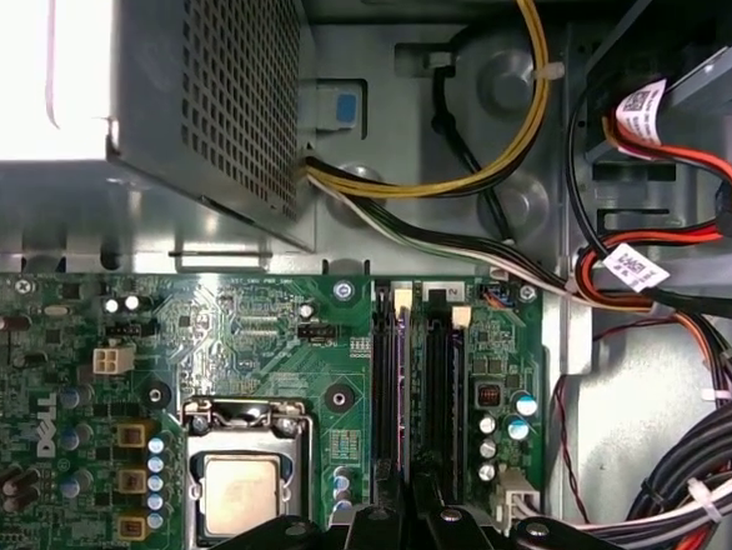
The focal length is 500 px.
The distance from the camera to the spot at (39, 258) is 21.2 centimeters.
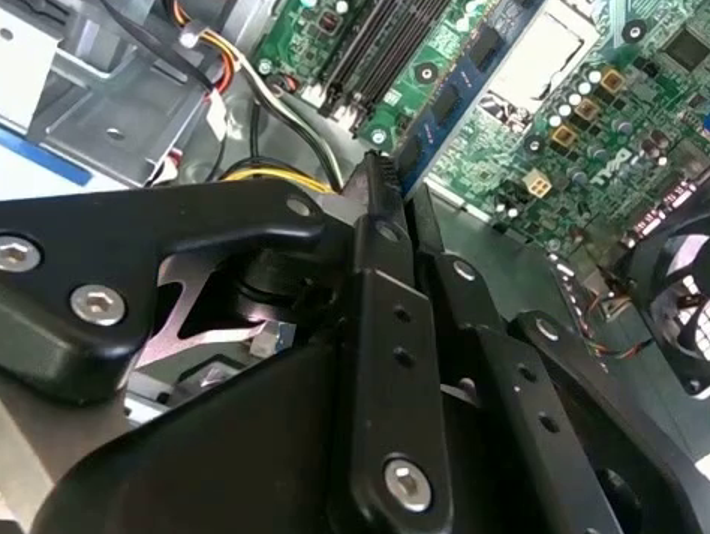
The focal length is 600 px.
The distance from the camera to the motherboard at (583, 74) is 30.7 centimeters.
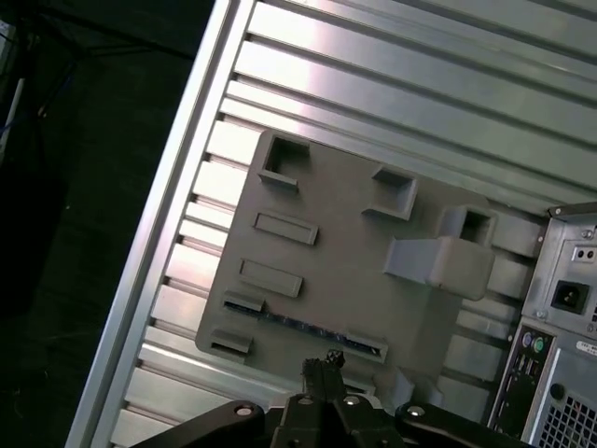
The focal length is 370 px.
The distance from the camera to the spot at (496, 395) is 31.9 centimeters.
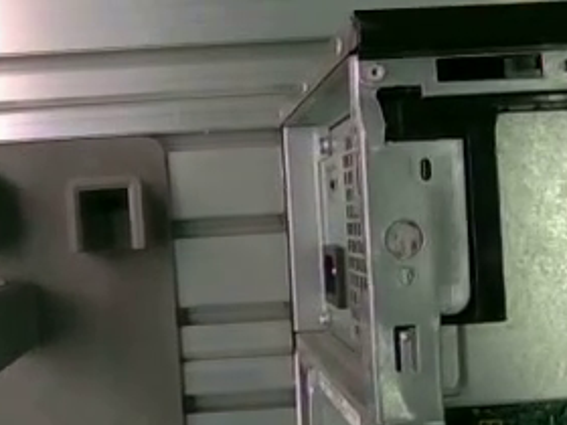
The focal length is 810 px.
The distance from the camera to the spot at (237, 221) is 36.7 centimeters.
